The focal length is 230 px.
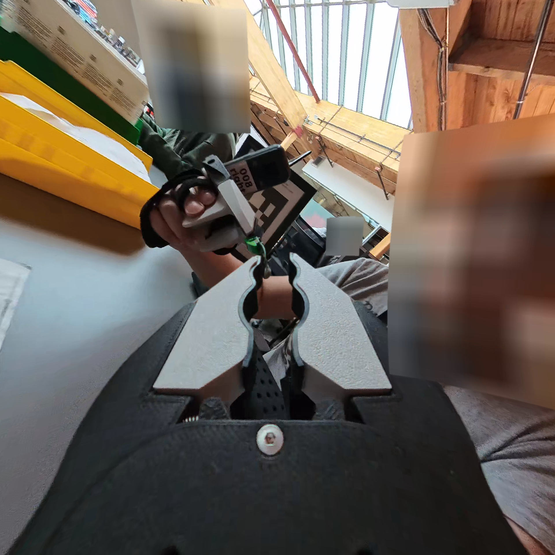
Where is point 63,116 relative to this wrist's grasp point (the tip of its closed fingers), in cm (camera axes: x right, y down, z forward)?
(-41.5, -29.9, 29.9)

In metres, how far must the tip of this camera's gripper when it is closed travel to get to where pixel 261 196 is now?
0.578

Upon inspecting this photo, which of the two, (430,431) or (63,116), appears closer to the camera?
(430,431)

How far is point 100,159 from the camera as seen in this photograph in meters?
0.369

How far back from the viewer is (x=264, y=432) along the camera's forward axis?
5.2cm

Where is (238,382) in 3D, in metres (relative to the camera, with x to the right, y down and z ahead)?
(-0.012, 0.032, 0.072)

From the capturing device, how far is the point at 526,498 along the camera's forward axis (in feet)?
0.802

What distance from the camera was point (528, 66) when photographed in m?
1.791

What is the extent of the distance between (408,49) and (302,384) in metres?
3.522

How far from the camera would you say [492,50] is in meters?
2.237

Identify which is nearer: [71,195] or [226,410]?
[226,410]

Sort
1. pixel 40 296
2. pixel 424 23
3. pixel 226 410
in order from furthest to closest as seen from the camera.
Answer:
pixel 424 23
pixel 40 296
pixel 226 410

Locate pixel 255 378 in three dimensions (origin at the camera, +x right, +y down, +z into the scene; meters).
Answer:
(-0.034, 0.157, 0.363)

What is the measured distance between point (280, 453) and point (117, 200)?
1.667 feet

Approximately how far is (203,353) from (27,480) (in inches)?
7.52

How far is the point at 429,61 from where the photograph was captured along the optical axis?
2381mm

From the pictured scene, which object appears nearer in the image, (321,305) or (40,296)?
(321,305)

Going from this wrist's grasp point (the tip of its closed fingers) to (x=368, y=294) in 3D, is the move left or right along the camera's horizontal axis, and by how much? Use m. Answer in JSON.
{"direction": "right", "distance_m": 0.175}

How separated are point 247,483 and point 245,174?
0.306 meters

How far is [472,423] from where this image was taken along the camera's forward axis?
30.4 cm

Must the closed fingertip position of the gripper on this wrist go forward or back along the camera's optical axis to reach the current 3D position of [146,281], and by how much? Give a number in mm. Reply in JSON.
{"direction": "forward", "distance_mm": 233}

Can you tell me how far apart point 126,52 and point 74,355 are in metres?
6.078

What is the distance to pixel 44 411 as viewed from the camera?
18.1 centimetres

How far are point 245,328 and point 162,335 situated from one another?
0.028 m

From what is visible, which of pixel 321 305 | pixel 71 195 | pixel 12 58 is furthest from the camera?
pixel 12 58

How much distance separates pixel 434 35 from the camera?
85.03 inches

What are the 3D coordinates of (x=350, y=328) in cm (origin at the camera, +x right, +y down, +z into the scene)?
(2.6, 1.8, 8.2)
